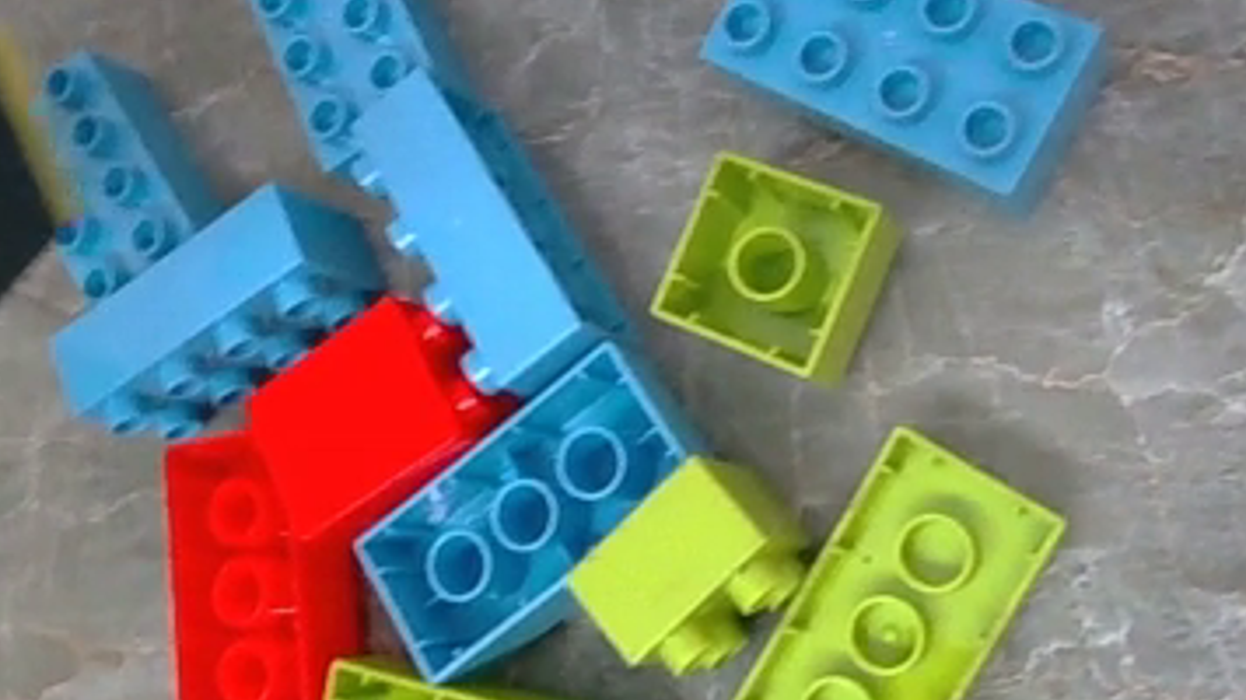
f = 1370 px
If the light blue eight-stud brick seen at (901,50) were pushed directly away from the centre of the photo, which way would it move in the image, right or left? right
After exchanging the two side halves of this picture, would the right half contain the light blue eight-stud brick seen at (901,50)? no
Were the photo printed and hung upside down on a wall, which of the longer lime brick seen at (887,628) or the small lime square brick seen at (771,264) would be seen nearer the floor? the small lime square brick
